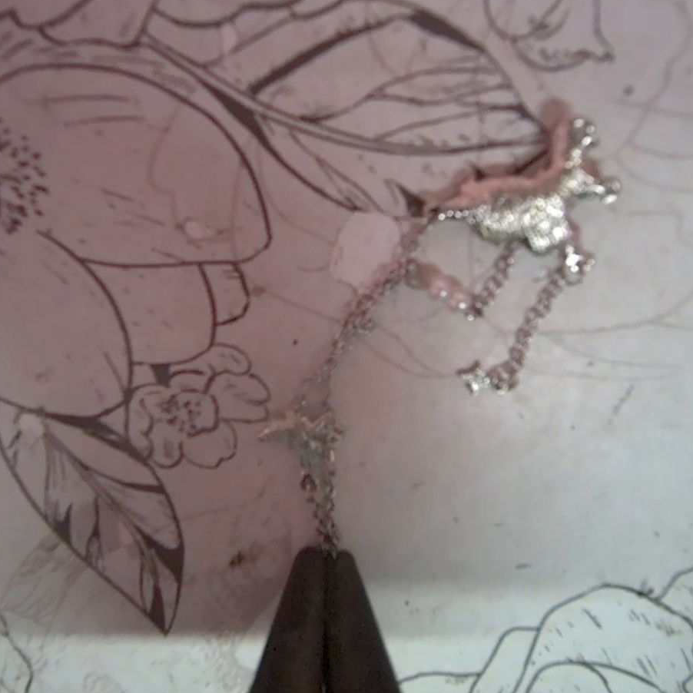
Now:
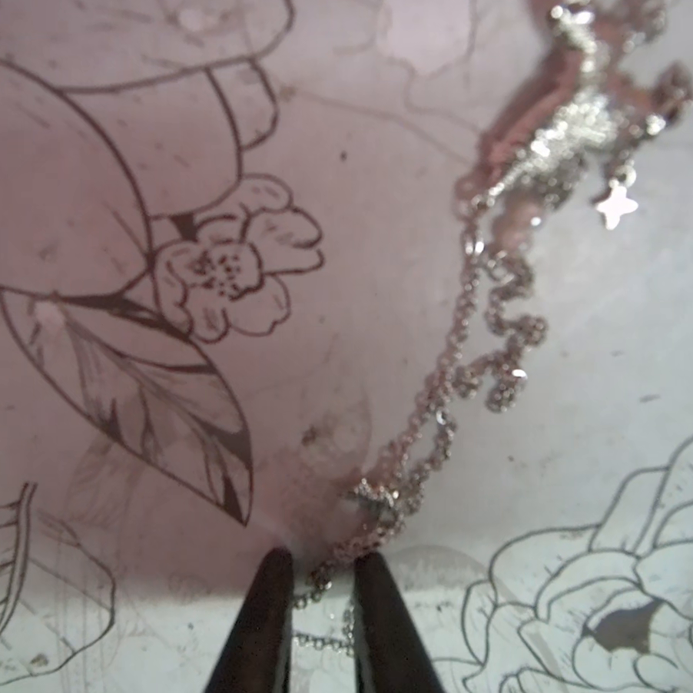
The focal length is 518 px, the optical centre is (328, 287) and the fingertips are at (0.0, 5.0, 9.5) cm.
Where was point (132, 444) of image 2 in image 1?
[78, 546]
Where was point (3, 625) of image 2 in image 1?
out of view
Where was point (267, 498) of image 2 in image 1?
[190, 611]
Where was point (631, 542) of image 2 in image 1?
out of view
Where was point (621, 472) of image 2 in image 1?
[499, 627]
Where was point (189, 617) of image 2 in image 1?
out of view
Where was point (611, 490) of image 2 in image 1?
[490, 643]
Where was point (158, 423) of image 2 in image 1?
[105, 530]
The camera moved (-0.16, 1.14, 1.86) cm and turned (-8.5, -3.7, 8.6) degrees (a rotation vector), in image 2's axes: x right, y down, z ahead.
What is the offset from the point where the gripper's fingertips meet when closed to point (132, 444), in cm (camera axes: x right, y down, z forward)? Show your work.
Match in image 1: (78, 546)
Lens distortion: small, but non-square pixels can throw off triangulation
Depth by eye ≈ 8.3 cm
Right of the camera = (x - centre x) × depth / focal length = (132 - 328) × 8.3 / 518 = -3.1 cm
Down from the camera = (y - centre y) × depth / focal length = (444 - 287) × 8.3 / 518 = 2.5 cm
From the fingertips = (right, down, depth) - fingertips = (-3.1, 2.5, 8.3) - (0.0, 5.0, 9.5) = (-3.1, -2.5, -1.2) cm
Between the fingers? no
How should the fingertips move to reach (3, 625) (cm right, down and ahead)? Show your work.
Match in image 1: out of view, so can't triangulate
Depth by eye ≈ 10.2 cm
Right of the camera ≈ -6.4 cm
Down from the camera ≈ 6.3 cm
From the fingertips = (right, down, depth) - fingertips = (-6.4, 6.3, 10.2) - (0.0, 5.0, 9.5) = (-6.4, 1.3, 0.7) cm
Between the fingers? no
